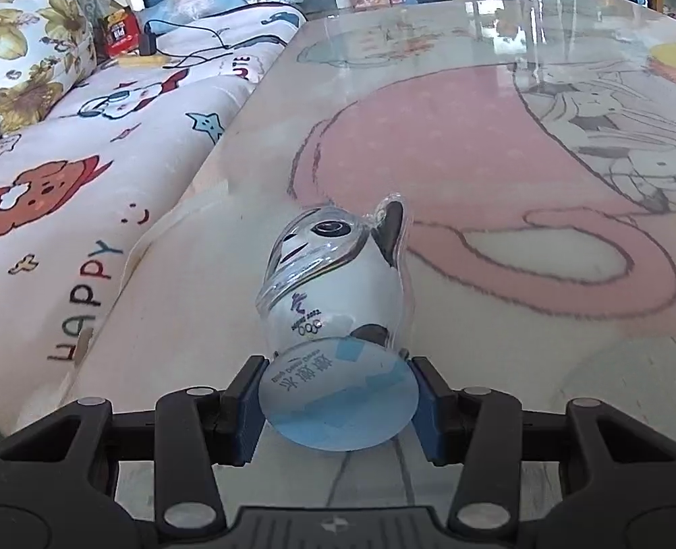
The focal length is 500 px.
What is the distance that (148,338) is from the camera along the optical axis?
22.5 centimetres

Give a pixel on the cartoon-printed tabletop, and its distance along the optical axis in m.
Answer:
(604, 307), 0.182 m

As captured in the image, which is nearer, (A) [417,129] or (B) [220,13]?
(A) [417,129]

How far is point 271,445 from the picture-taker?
0.524ft

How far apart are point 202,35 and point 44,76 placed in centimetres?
48.7

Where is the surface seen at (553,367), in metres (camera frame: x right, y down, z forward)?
(0.077, 0.034, 0.167)

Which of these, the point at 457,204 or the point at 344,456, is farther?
the point at 457,204

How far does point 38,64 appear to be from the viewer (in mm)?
940

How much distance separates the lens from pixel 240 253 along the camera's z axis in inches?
10.45

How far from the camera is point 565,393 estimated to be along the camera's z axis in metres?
0.157

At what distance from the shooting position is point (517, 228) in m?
0.236

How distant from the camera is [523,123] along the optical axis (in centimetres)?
33.0

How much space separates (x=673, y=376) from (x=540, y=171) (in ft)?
0.525

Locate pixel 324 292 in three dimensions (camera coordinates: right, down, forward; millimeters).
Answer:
(-3, 5, 131)

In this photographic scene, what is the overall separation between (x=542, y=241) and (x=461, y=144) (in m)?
0.121

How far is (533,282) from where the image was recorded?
8.00 inches

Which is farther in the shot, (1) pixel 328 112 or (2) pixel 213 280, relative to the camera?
(1) pixel 328 112

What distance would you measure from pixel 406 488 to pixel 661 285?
0.138m

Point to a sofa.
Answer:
(30, 199)

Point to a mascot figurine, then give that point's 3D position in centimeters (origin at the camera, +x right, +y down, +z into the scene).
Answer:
(334, 287), at (-0.1, 0.3, 13.1)
